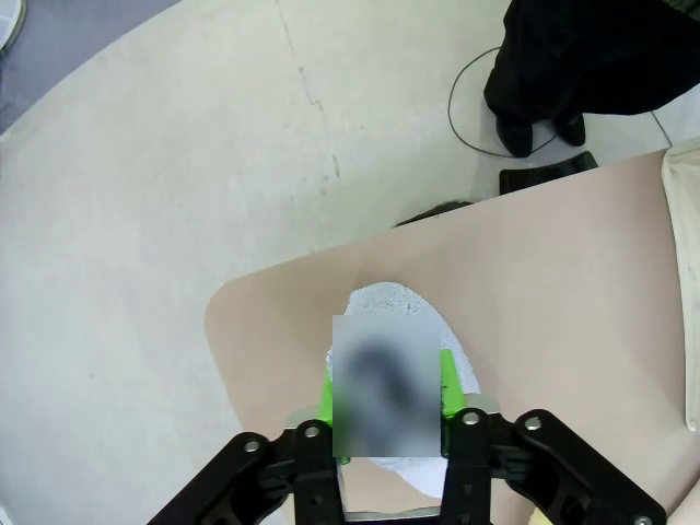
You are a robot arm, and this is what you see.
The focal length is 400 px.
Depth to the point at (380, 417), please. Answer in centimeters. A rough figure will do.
about 12cm
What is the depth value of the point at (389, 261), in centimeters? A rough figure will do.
about 29cm
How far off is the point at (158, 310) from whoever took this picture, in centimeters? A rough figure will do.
about 124cm
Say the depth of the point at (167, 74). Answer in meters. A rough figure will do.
about 1.09m
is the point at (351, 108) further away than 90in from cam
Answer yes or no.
no
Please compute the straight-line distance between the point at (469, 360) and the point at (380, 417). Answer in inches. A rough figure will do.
about 8in
